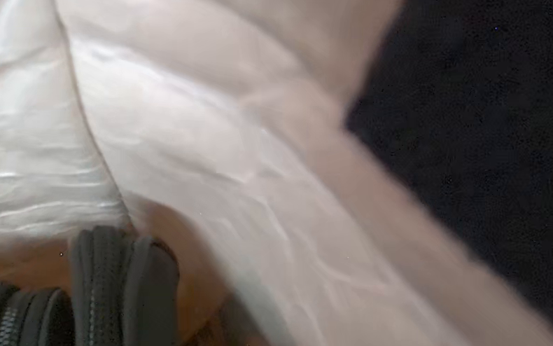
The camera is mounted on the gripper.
[request] Which is nearer in depth, pixel (x=1, y=315) or pixel (x=129, y=185)?
[reply] pixel (x=1, y=315)
[request] Tell me how far into the scene pixel (x=92, y=200) sits, measured from the camera.
[reply] 0.130 meters
[request] For this image, determine the depth of pixel (x=24, y=107).
[reply] 0.089 meters
[request] Compute the depth of pixel (x=3, y=334) in camera coordinates.
[reply] 0.087 meters
[request] Is the distance from the camera to pixel (x=52, y=313) smaller than the distance from the camera to pixel (x=29, y=195)? Answer yes or no.
[reply] yes
[request] What's the as-the-crow-flies distance from pixel (x=92, y=200) to pixel (x=52, y=313)?
[reply] 0.043 meters
